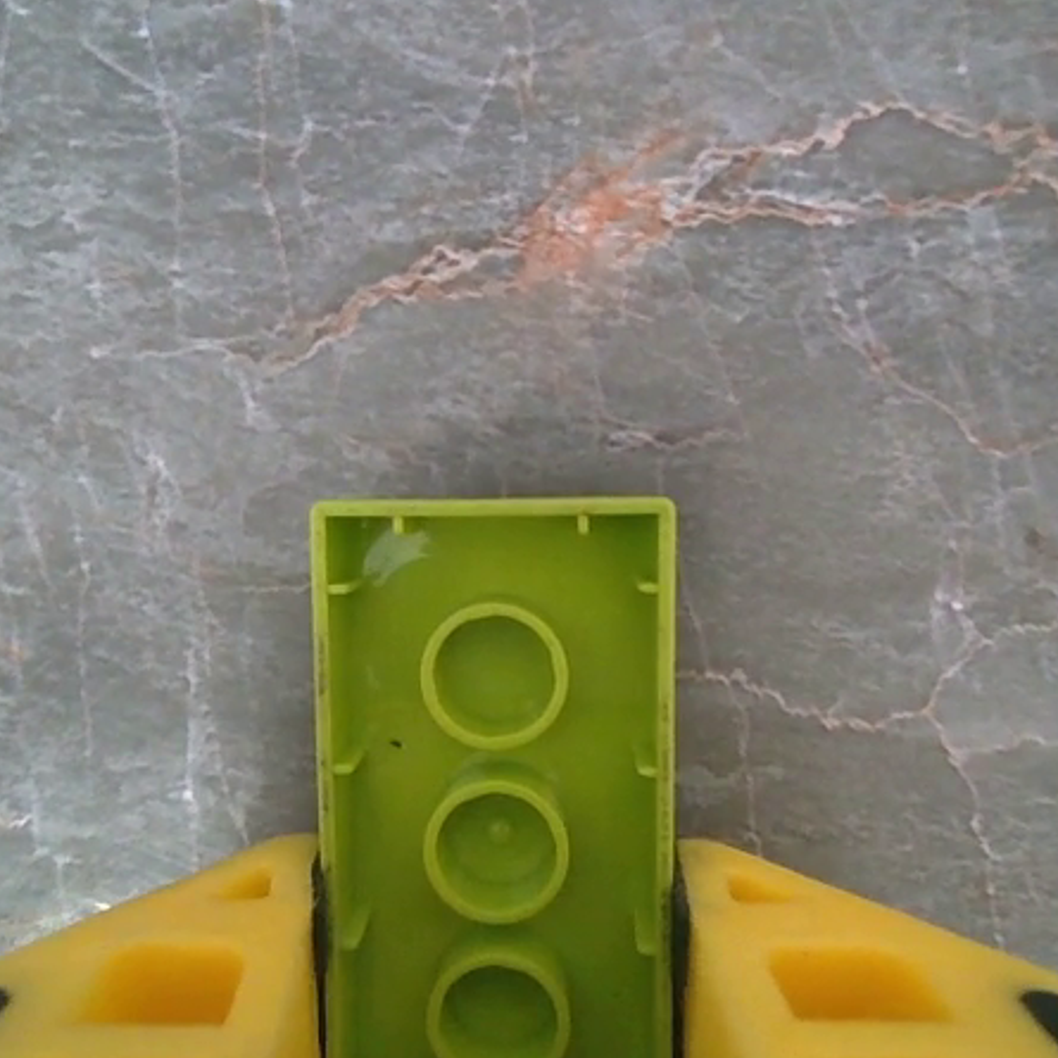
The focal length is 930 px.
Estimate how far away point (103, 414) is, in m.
0.10
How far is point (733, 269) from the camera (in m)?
0.09
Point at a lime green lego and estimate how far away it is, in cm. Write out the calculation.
Position in the image: (490, 631)
Edges: (322, 807), (671, 807)
Apparent size = 671 − 322 = 349 px
Real size ≈ 3.1 cm
Depth = focal length × real size / apparent size = 930 × 3.1 / 349 = 8.3 cm
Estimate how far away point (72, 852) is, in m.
0.10
